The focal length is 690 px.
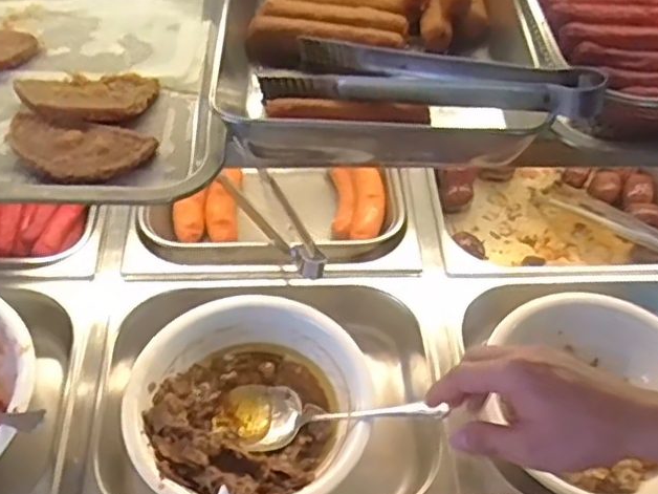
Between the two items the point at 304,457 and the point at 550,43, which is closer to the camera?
the point at 550,43

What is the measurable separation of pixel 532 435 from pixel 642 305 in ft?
1.156

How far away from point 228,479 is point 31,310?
0.258m

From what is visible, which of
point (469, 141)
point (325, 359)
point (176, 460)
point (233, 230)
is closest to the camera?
point (469, 141)

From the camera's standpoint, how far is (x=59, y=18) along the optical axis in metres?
0.524

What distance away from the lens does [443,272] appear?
72.9cm

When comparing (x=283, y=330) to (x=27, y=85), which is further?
(x=283, y=330)

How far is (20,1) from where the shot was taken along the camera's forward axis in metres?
0.526

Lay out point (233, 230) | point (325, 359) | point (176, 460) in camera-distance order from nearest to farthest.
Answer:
point (176, 460)
point (325, 359)
point (233, 230)

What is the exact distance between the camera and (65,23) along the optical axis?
0.522 m

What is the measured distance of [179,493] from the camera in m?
0.559

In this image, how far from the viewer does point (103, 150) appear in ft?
1.395

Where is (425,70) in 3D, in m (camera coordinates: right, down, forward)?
(0.062, -0.112, 0.446)

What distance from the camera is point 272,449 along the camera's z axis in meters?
0.620

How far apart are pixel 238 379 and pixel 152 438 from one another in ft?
0.352

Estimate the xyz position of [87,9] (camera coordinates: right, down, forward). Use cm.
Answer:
(-18.0, -17.6, 52.8)

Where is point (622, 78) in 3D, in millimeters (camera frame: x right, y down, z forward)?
(196, -112, 464)

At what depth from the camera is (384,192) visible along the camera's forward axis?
79.9 cm

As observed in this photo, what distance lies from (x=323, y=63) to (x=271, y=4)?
0.066m

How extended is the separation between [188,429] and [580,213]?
1.709ft

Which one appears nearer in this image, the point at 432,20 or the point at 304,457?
the point at 432,20

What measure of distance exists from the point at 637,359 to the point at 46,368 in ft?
1.923

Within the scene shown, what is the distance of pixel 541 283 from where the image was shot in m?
0.710
